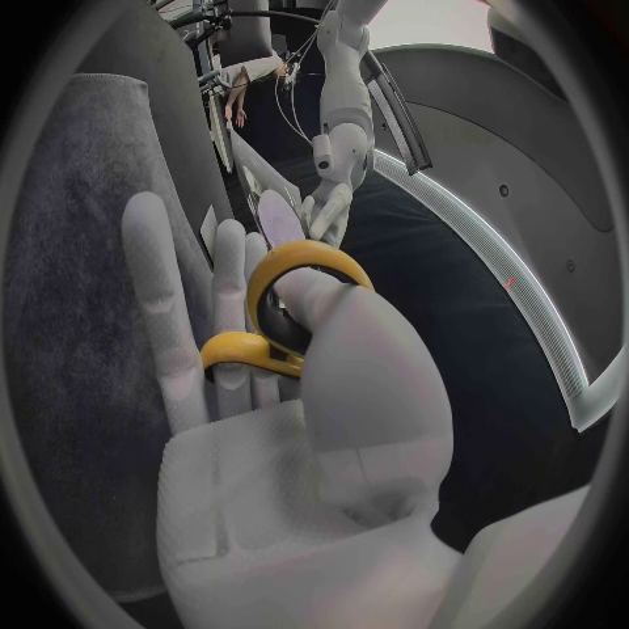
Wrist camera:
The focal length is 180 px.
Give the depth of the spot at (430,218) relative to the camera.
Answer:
Approx. 135.3cm.
